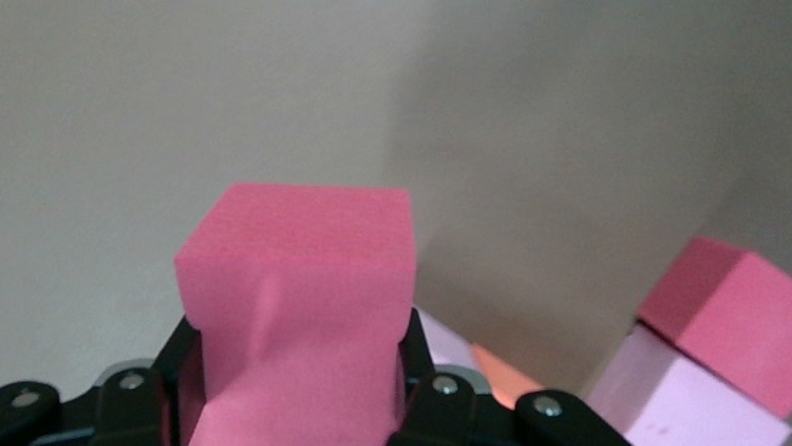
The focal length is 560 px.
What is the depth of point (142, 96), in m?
0.34
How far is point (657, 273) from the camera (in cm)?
33.2
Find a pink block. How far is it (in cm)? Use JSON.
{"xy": [296, 276], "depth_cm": 13.2}
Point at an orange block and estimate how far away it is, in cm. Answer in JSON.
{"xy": [510, 383], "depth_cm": 34.0}
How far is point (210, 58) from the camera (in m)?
0.34
